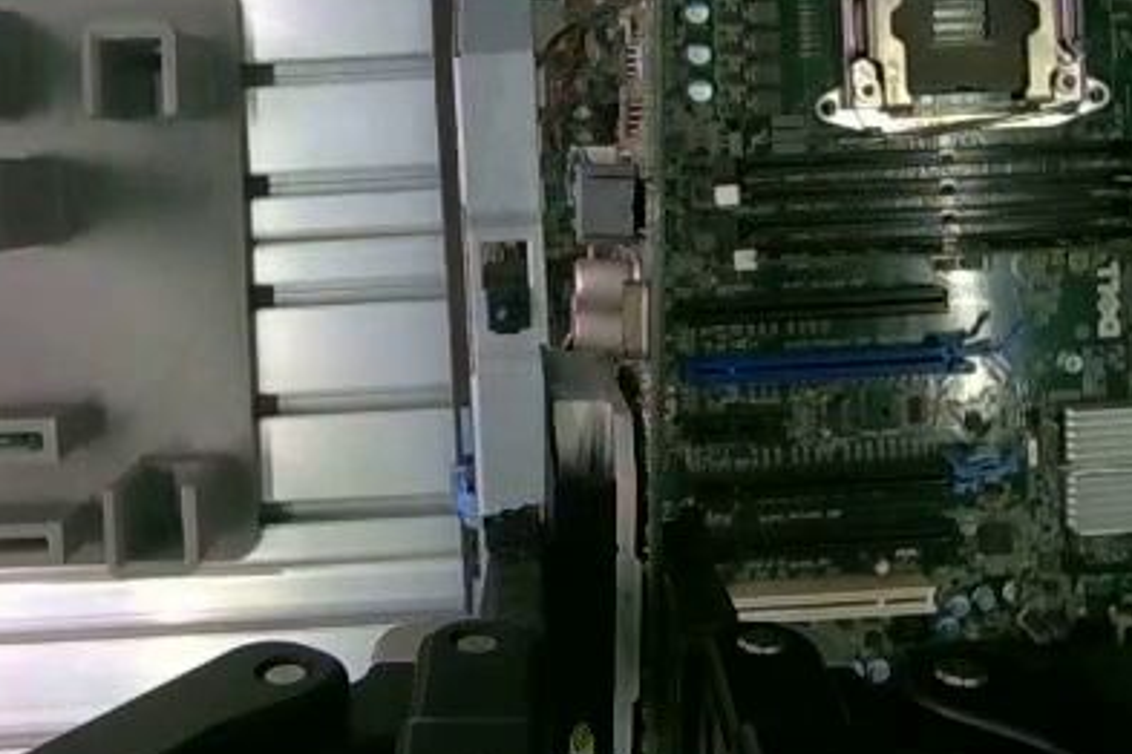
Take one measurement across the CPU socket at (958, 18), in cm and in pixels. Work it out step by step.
Actual span ≈ 8.1 cm
Edges: (845, 23), (1081, 14)
Span in pixels = √((1081 - 845)² + (23 - 14)²) = 236 px
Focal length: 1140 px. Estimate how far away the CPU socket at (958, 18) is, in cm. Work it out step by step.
Depth = focal length × actual span / span in pixels = 1140 × 8.1 / 236 = 39.1 cm
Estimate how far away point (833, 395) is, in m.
0.393
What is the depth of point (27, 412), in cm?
39.0
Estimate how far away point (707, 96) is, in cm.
38.1
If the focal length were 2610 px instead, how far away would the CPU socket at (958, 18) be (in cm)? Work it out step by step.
Depth = focal length × actual span / span in pixels = 2610 × 8.1 / 236 = 89.6 cm
